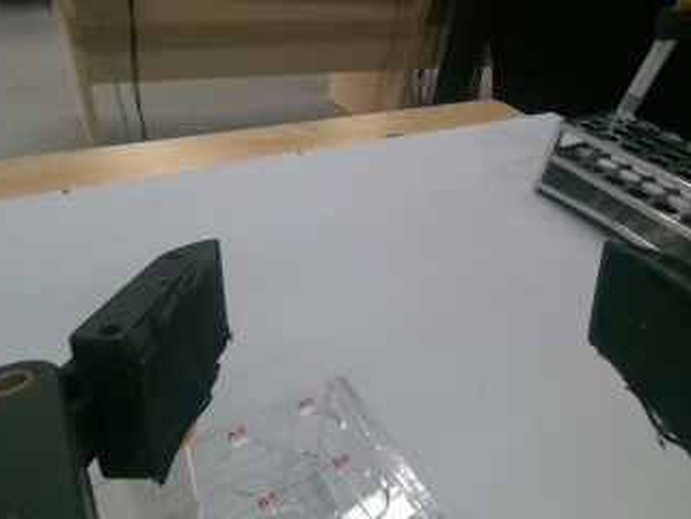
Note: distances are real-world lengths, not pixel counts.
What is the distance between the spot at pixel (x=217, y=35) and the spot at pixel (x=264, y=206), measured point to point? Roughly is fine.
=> 129 centimeters
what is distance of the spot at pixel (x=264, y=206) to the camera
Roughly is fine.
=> 38 centimeters
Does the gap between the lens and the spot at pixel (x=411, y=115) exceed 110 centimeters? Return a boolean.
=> false
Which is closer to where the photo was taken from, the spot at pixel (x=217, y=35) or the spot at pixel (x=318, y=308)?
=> the spot at pixel (x=318, y=308)
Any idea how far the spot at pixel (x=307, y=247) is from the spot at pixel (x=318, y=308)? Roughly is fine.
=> 6 centimeters
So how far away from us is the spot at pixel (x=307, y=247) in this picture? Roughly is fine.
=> 34 centimeters
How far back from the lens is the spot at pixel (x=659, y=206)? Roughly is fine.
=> 37 centimeters
